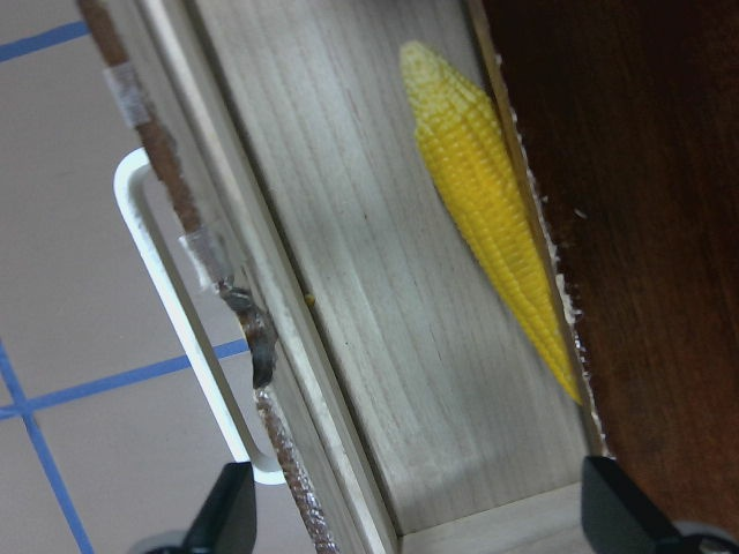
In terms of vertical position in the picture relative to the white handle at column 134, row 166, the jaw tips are further down.
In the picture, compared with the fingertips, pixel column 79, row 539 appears lower.
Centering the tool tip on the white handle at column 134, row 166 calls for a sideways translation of 11.2 centimetres to the left.
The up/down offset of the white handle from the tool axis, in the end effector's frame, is 9.7 centimetres up.
